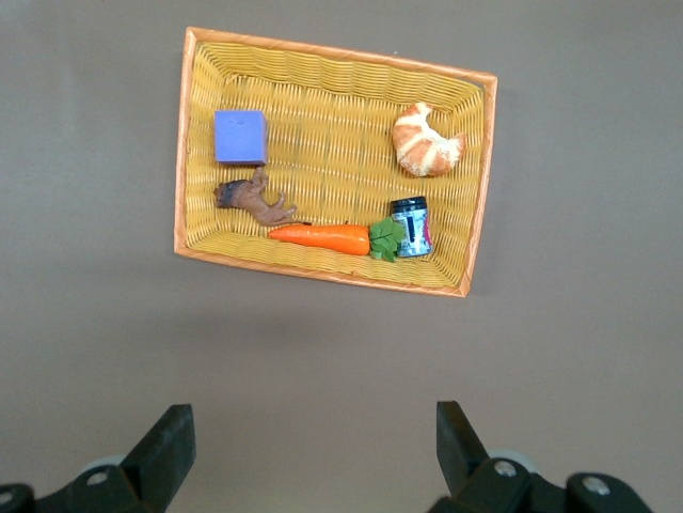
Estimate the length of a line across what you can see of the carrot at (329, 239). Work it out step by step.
Real span ≈ 13.0 cm
Opposite edges: (278, 239), (369, 239)
Apparent span = 369 − 278 = 91 px
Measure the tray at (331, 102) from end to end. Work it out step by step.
Real span ≈ 39.4 cm
Opposite edges: (178, 142), (486, 186)
Apparent span = √((486 − 178)² + (186 − 142)²) = 311 px
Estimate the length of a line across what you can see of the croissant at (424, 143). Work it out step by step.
Real span ≈ 9.6 cm
Opposite edges: (397, 121), (453, 167)
Apparent span = √((453 − 397)² + (167 − 121)²) = 72 px
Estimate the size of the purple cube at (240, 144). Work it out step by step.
Real span ≈ 6.6 cm
Opposite edges: (240, 110), (240, 164)
Apparent span = 164 − 110 = 54 px
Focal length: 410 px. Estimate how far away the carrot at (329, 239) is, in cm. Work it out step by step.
Distance = focal length × real span / apparent span = 410 × 13.0 / 91 = 58.6 cm
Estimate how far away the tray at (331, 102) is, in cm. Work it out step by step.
Distance = focal length × real span / apparent span = 410 × 39.4 / 311 = 51.9 cm
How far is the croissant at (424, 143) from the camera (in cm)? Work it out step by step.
Distance = focal length × real span / apparent span = 410 × 9.6 / 72 = 54.7 cm
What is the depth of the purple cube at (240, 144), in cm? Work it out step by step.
Distance = focal length × real span / apparent span = 410 × 6.6 / 54 = 50.1 cm
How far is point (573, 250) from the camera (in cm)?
60.2
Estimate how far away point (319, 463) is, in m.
0.634
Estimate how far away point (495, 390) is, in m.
0.626
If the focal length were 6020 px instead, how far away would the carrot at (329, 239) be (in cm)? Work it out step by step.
Distance = focal length × real span / apparent span = 6020 × 13.0 / 91 = 860.0 cm
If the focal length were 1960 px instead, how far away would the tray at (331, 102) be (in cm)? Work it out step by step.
Distance = focal length × real span / apparent span = 1960 × 39.4 / 311 = 248.3 cm
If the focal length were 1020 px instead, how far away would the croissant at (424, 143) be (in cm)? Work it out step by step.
Distance = focal length × real span / apparent span = 1020 × 9.6 / 72 = 136.0 cm
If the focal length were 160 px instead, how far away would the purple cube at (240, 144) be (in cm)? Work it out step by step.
Distance = focal length × real span / apparent span = 160 × 6.6 / 54 = 19.6 cm
